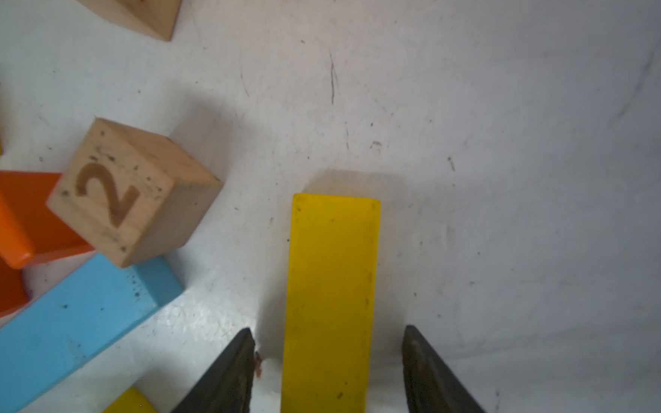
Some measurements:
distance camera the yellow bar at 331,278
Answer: 3.3 inches.
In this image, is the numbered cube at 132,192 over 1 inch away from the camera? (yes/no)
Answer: Yes.
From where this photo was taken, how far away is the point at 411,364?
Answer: 3.4 inches.
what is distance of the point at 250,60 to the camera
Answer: 3.7 inches.
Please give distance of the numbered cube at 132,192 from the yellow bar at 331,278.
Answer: 2.5 inches.
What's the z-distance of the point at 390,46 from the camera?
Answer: 3.6 inches.
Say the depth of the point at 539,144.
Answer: 3.7 inches.
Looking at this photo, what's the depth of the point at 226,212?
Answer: 3.9 inches.
